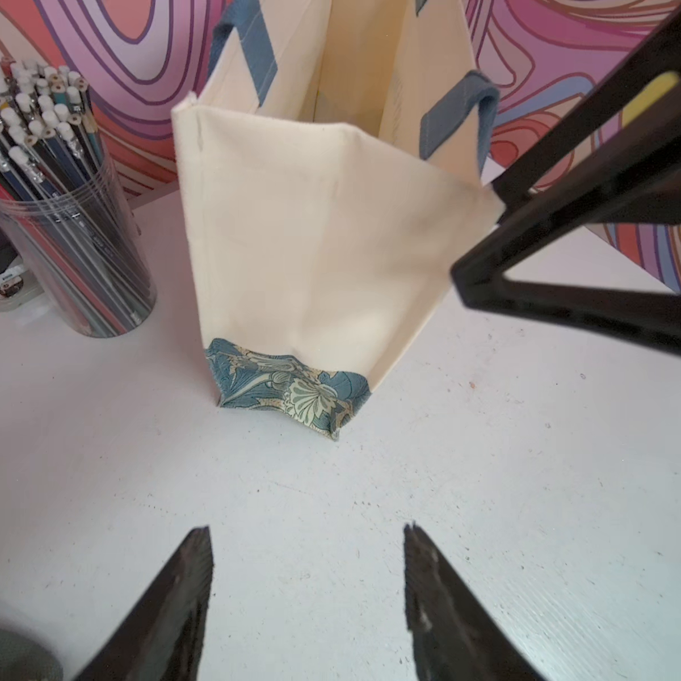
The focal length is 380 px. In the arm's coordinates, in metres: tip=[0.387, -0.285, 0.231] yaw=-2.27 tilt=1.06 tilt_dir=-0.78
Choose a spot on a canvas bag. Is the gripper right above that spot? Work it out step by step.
Canvas bag: pixel (305, 235)
Spot straight below the gripper: (266, 588)
Offset right in the image ≈ 0.003 m
Offset up in the image ≈ 0.121 m
Image right, in the arm's axes = (cos(yaw), sin(yaw)) = (cos(-2.27), sin(-2.27)) = (-0.644, -0.765)
Image up, in the arm's axes = (-sin(yaw), cos(yaw)) = (0.765, -0.644)
Move = offset right * image right + offset up * image up = 0.003 * (-0.644, -0.765) + 0.121 * (0.765, -0.644) = (0.091, -0.080) m
Goal = tip + move = (0.387, -0.285) + (0.091, -0.080) = (0.478, -0.365) m
Distance to move = sqrt(0.091^2 + (-0.080)^2) = 0.121 m
Lined up (within 0.02 m)? 0.121 >= 0.02, so no
